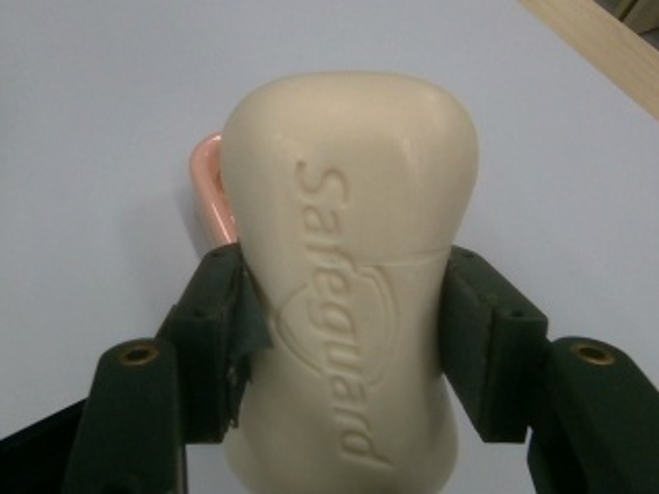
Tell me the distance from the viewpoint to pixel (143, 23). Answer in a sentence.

The camera sees pixel (143, 23) at a depth of 284 mm.

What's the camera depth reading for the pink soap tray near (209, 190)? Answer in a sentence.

The distance from the camera to the pink soap tray near (209, 190) comes out to 192 mm.

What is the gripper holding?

It is holding a cream-colored bar of Safeguard soap.

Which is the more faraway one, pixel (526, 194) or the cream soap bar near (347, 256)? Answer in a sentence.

Of pixel (526, 194) and the cream soap bar near (347, 256), the more remote from the camera is pixel (526, 194).

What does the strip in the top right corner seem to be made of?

Light wood.

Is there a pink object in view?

Yes, partly hidden.

